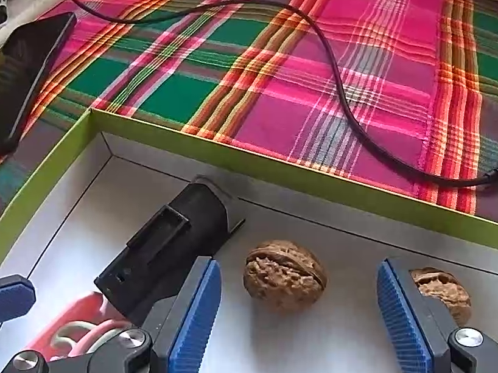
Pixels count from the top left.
For the walnut seen at x=283, y=275, the width is 3 centimeters.
The walnut seen at x=283, y=275 has a depth from the camera of 13 centimeters.
